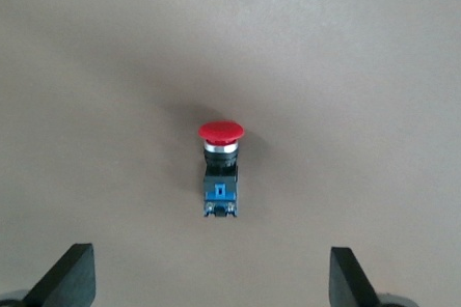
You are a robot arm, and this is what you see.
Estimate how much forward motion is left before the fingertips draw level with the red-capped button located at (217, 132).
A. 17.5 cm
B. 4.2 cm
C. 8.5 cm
A
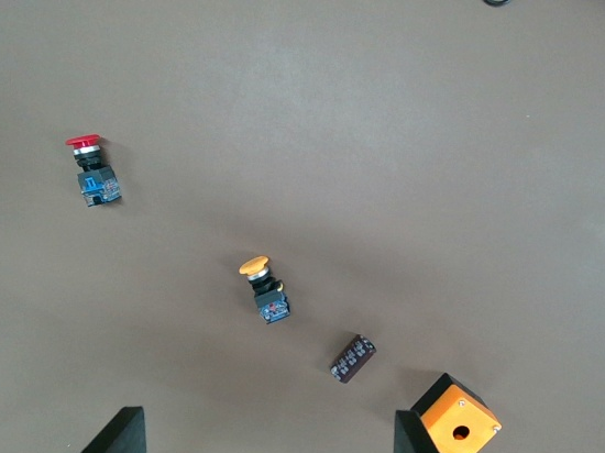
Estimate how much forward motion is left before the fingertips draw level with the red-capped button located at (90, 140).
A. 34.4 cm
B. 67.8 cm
A
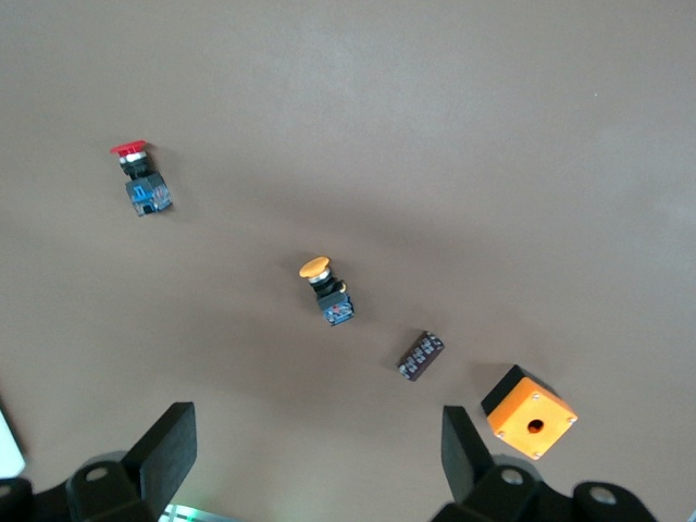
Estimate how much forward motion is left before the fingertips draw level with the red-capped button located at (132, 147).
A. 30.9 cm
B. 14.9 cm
A
